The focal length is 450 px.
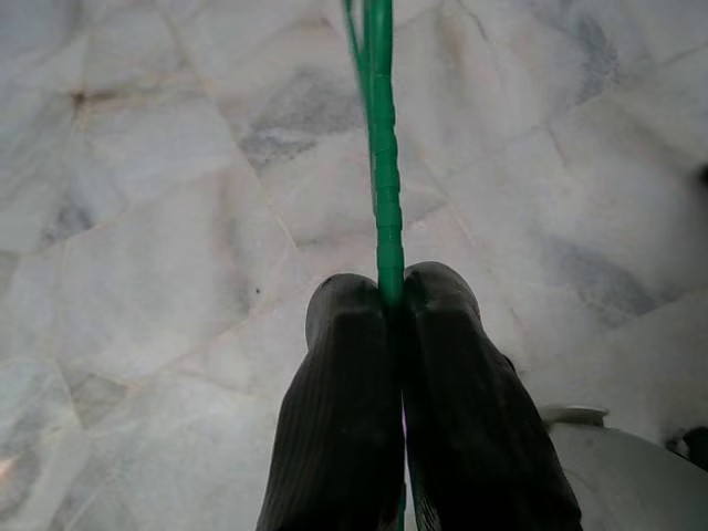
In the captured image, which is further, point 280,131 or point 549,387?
point 280,131

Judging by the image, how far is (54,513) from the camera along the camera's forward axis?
0.714 meters

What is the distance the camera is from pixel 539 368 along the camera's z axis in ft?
2.078

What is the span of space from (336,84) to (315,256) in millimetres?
301

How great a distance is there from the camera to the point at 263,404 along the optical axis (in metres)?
0.687

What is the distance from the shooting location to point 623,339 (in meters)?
0.623

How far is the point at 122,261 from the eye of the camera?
0.780 m

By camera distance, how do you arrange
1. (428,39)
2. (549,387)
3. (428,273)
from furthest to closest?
(428,39) > (549,387) > (428,273)

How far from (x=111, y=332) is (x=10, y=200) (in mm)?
355

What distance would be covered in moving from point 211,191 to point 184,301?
0.637 ft

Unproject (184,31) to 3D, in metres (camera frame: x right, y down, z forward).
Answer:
(-0.333, -0.440, 0.839)

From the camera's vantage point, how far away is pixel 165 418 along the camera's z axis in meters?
0.708

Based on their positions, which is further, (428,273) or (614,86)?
(614,86)

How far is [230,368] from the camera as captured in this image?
704 mm

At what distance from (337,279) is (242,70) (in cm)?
82.2

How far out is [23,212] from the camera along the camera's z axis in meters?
0.838

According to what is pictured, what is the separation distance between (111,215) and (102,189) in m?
0.056

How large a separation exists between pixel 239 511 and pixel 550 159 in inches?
28.17

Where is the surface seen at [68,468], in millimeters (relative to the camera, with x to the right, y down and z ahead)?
(-478, 337, 723)

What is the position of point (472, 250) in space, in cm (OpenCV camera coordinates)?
(17.3, -1.9, 67.7)

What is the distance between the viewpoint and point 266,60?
800mm

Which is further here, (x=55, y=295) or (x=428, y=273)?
(x=55, y=295)

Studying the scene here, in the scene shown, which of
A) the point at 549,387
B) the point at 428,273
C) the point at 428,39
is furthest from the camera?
the point at 428,39
